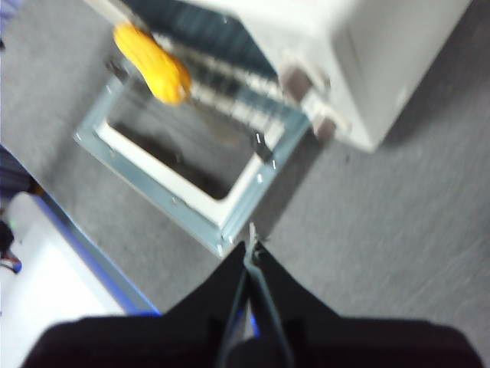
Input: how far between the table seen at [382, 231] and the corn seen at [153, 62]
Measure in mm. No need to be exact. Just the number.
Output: 264
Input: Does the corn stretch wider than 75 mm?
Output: nope
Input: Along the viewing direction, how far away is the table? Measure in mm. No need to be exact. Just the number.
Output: 315
